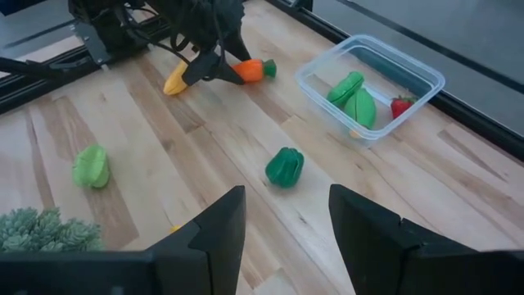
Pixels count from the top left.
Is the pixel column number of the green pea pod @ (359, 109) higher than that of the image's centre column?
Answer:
yes
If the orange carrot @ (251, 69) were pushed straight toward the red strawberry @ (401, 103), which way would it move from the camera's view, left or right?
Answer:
right
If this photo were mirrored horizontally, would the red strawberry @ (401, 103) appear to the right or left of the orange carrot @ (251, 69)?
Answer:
left
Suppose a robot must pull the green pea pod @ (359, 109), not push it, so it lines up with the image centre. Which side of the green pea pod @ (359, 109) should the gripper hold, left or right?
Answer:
left
